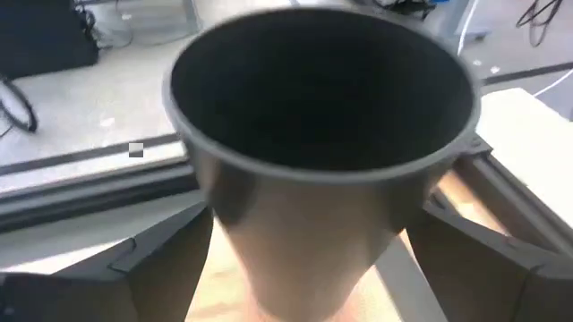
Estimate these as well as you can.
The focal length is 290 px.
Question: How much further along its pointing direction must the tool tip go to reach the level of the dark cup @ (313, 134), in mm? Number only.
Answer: 34

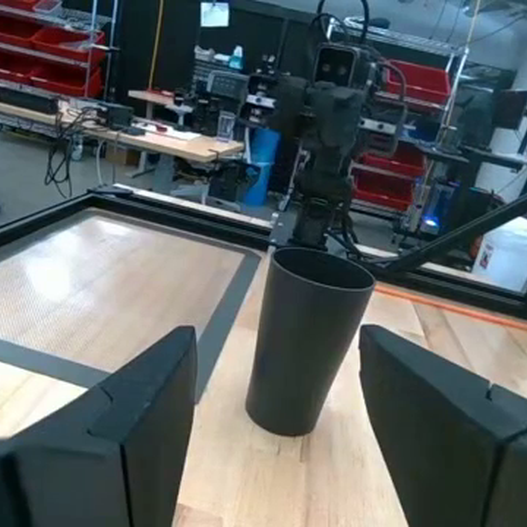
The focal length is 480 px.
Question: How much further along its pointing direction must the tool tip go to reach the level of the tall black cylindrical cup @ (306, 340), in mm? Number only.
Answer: 193

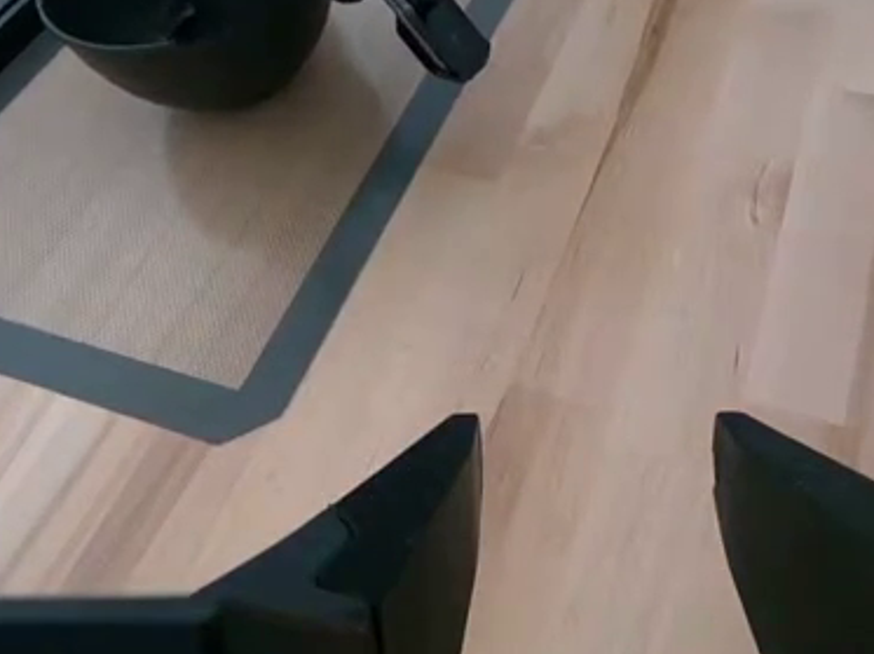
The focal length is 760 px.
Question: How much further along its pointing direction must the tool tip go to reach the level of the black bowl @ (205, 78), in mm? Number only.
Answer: 284

